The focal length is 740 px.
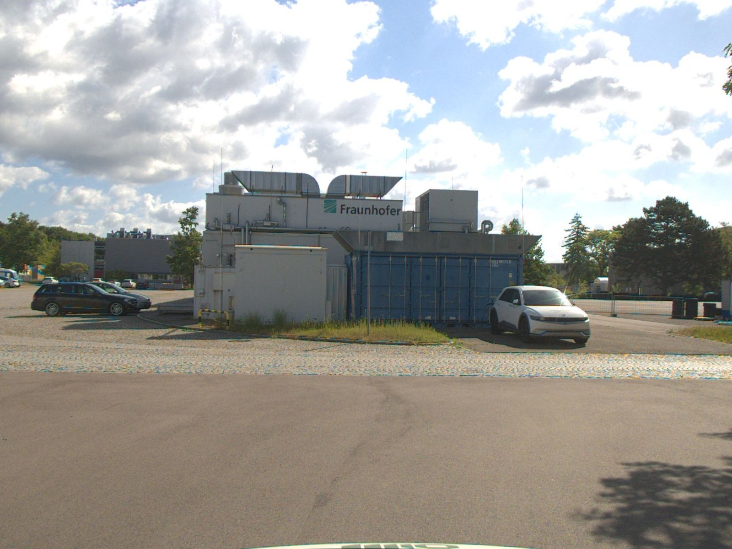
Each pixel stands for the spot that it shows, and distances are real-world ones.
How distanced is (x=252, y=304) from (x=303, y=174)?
9.06 m

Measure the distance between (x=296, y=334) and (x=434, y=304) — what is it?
6128 mm

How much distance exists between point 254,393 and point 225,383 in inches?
49.3

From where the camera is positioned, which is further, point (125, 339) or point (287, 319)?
point (287, 319)

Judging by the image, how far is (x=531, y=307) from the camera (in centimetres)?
2181

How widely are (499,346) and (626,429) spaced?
484 inches

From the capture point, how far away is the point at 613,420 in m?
8.84

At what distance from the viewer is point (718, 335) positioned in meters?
24.4

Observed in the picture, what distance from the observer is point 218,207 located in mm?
31761

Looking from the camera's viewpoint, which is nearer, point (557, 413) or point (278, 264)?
point (557, 413)

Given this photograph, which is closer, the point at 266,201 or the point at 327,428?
the point at 327,428

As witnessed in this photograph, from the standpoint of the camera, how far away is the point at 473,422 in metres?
8.34

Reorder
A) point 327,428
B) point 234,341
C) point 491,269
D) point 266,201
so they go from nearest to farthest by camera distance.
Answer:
1. point 327,428
2. point 234,341
3. point 491,269
4. point 266,201

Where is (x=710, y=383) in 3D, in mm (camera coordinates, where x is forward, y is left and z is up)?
(12860, -5965, -1804)

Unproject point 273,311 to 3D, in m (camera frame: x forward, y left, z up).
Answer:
(25.10, 3.16, -1.20)

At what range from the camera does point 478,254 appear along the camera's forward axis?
26601mm

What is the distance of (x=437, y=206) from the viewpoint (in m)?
32.6

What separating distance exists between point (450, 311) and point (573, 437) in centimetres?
1888

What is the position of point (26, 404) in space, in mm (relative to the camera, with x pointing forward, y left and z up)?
(8967, 4135, -1509)

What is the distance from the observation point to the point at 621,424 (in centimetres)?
855

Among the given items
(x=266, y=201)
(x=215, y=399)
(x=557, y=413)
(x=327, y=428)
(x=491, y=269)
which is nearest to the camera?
(x=327, y=428)

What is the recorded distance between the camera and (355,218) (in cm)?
3249

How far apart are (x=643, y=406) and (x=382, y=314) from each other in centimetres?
1650
